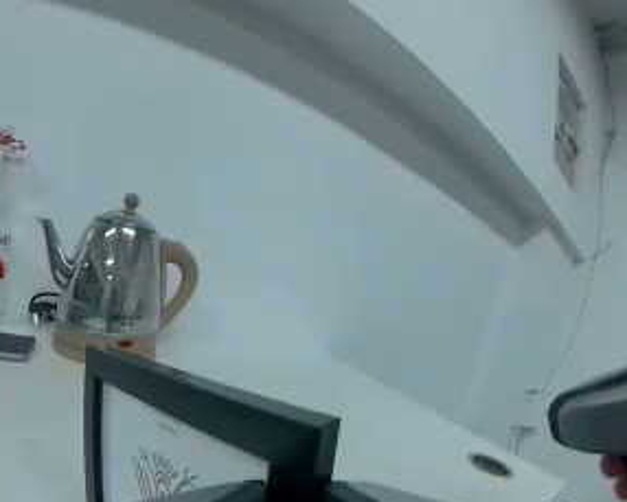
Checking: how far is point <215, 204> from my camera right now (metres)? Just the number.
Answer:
0.652
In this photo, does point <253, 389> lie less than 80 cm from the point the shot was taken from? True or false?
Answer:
True.
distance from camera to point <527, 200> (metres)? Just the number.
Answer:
1.284
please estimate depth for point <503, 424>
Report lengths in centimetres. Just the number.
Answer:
151.4
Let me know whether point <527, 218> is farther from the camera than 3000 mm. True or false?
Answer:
False.
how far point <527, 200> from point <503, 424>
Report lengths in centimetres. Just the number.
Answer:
117.8
